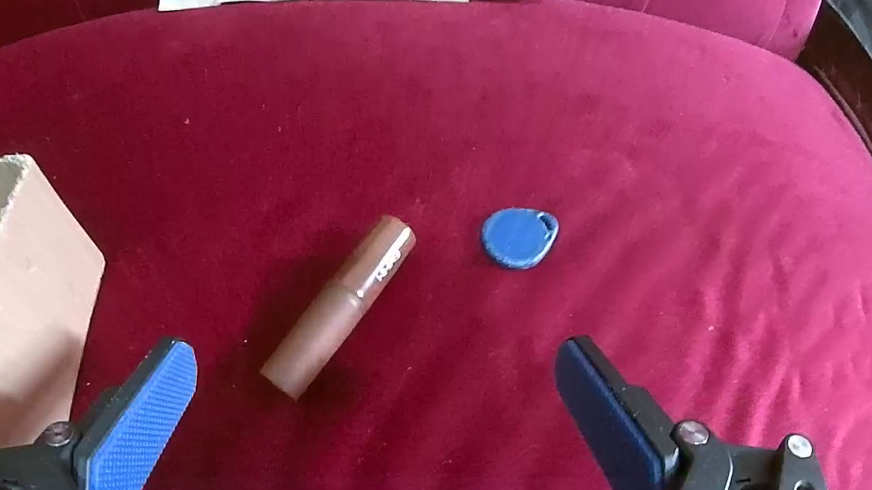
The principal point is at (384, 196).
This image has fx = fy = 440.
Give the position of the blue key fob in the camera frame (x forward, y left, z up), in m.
(0.170, -0.056, -0.011)
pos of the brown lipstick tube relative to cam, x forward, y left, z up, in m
(0.144, 0.012, -0.033)
